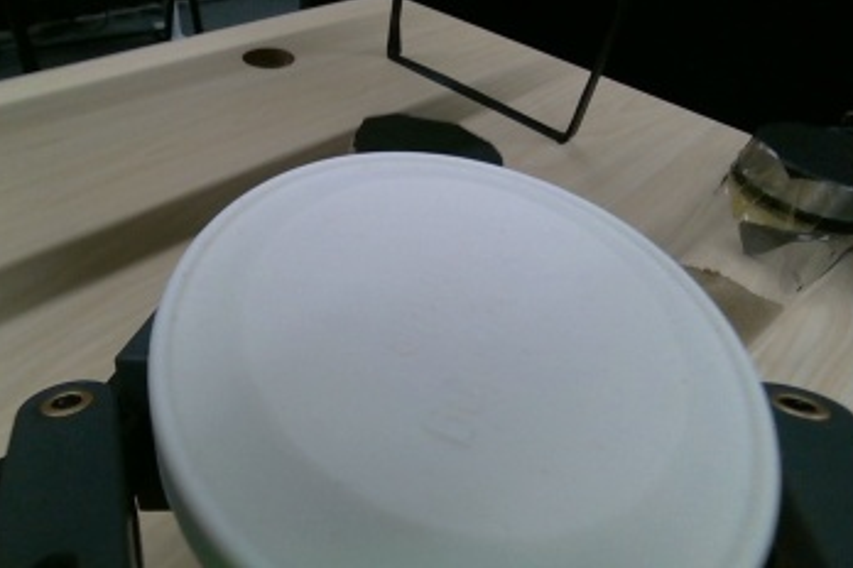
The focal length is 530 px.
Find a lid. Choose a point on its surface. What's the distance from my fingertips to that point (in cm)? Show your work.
Where the fingertips would meet: pixel (396, 309), depth ~ 11.4 cm
Lid: pixel (452, 380), depth ~ 6.9 cm
Forward = object depth - fingertip depth = 6.9 - 11.4 = -4.5 cm
Right of the fingertips ~ 0.4 cm
Down from the fingertips ~ 0.6 cm
Distance = sqrt(forward**2 + right**2 + down**2) = sqrt((-4.5)**2 + 0.4**2 + 0.6**2) = 4.6 cm
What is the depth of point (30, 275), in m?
0.280
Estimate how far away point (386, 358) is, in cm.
7.1
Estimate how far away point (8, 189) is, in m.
0.331
